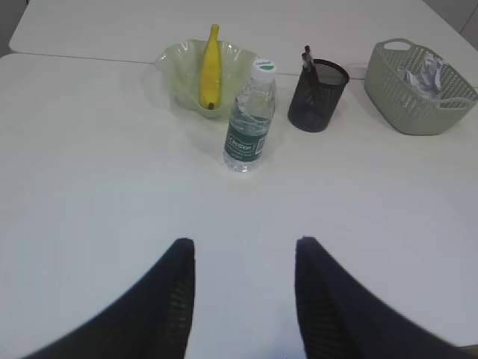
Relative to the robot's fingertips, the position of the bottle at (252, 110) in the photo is higher.
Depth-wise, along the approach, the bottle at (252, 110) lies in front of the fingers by 38.9 cm.
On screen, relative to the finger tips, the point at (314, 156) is higher.
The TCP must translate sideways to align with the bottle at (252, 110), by 1.4 cm right.
